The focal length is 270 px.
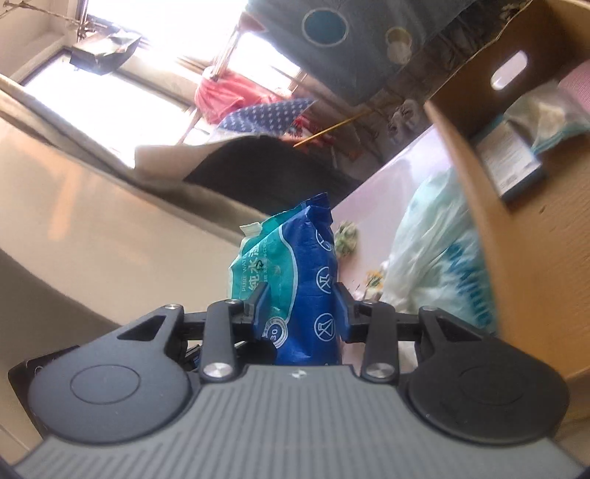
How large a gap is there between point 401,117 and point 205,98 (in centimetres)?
117.0

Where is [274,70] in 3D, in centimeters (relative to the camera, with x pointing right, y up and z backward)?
(-15.2, 88.8, -137.9)

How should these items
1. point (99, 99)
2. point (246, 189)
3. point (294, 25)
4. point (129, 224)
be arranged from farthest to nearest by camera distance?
point (99, 99) → point (294, 25) → point (246, 189) → point (129, 224)

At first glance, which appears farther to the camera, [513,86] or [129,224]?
[129,224]

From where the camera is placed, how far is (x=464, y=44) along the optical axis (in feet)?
3.22

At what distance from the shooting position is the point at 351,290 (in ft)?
1.78

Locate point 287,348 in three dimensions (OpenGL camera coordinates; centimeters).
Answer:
(-0.6, -5.5, -11.6)

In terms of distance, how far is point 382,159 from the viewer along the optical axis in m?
1.43

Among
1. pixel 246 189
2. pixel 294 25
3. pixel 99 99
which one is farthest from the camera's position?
pixel 99 99

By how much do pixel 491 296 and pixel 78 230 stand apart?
0.75 metres

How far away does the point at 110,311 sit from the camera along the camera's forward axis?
461 mm

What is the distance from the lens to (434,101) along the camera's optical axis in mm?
342

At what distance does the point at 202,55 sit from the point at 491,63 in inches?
75.23

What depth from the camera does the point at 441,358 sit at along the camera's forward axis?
5.8 cm

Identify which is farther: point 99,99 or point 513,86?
point 99,99

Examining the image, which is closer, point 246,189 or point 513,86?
point 513,86

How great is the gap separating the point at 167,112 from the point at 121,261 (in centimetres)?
162.8

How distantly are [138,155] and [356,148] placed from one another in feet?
4.22

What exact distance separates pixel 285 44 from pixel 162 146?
95.8cm

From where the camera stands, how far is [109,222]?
0.53 meters

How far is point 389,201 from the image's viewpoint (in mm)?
548

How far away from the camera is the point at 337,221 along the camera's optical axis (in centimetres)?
71.7

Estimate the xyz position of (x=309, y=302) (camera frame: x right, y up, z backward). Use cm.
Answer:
(0.4, -3.4, -12.2)
